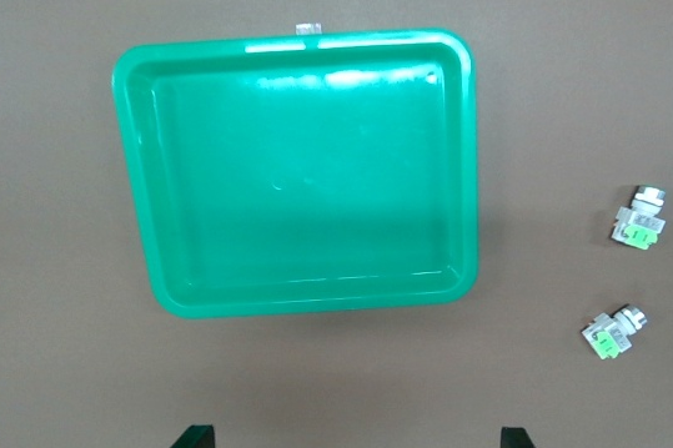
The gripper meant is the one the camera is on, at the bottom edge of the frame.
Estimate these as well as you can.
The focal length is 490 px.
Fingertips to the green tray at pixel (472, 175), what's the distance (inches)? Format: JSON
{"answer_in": 14.0}
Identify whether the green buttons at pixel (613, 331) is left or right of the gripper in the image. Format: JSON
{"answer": "right"}
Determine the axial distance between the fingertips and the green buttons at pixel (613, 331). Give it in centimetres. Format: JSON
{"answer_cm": 35.4}
